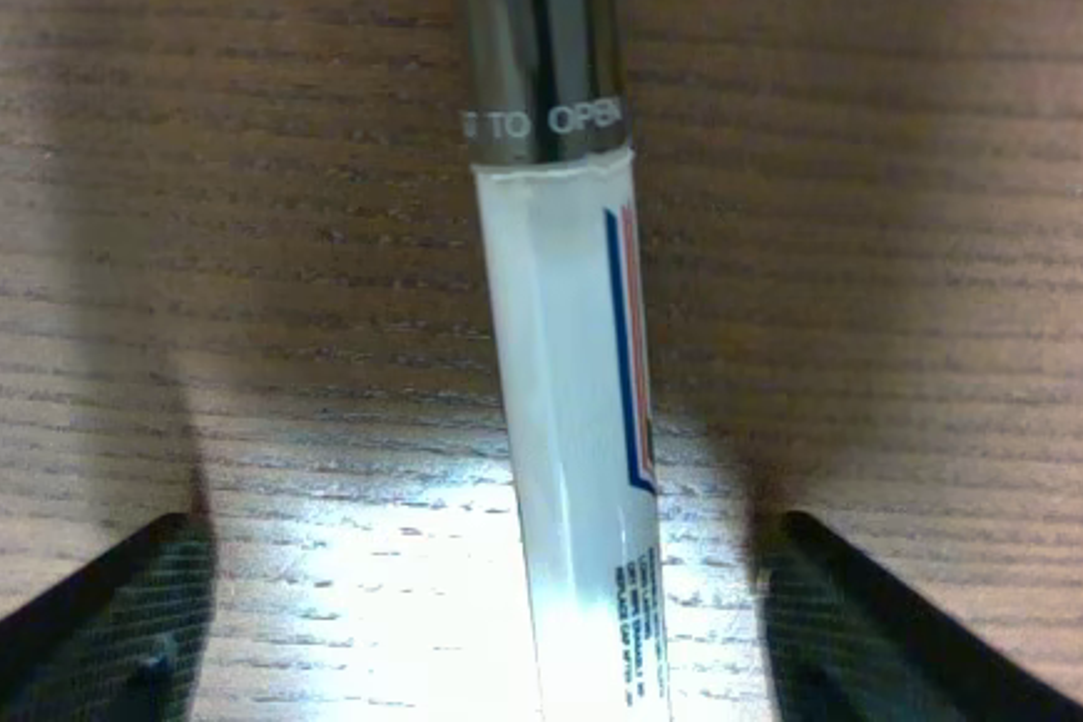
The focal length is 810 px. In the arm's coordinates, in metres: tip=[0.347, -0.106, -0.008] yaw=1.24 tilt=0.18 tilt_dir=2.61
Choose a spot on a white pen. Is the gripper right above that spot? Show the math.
White pen: pixel (548, 113)
Where the gripper would land: (464, 542)
Gap right in the picture ≈ 0.006 m
Gap up in the picture ≈ 0.052 m
Picture right, in the arm's axes = (cos(yaw), sin(yaw)) = (cos(1.24), sin(1.24)) = (0.325, 0.946)
Picture up, in the arm's axes = (-sin(yaw), cos(yaw)) = (-0.946, 0.325)
Move = gap right * picture right + gap up * picture up = 0.006 * (0.325, 0.946) + 0.052 * (-0.946, 0.325) = (-0.047, 0.023) m
New position = tip + move = (0.347, -0.106) + (-0.047, 0.023) = (0.300, -0.083) m
Distance to move = sqrt((-0.047)^2 + 0.023^2) = 0.052 m
Lined up (within 0.02 m)? 0.052 >= 0.02, so no
